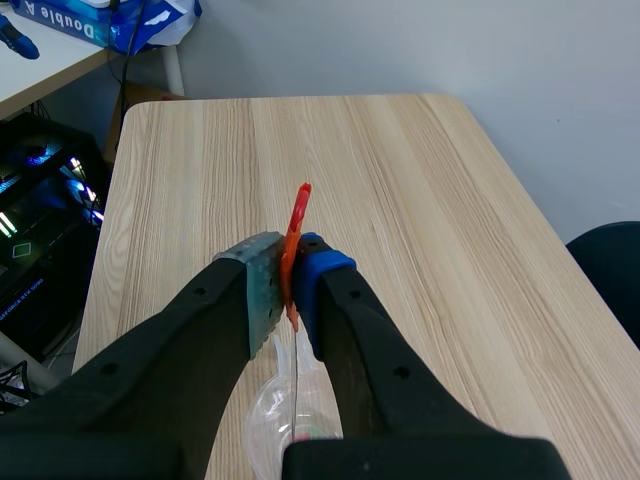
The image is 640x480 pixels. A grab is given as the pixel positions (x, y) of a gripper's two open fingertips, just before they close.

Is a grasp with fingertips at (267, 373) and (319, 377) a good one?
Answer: Yes

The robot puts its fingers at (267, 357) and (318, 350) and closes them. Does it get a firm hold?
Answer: Yes

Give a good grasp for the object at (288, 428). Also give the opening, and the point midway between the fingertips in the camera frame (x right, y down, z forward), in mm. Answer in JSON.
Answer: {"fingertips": [[280, 384], [309, 385]], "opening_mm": 29, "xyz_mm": [-30, 142, 376]}

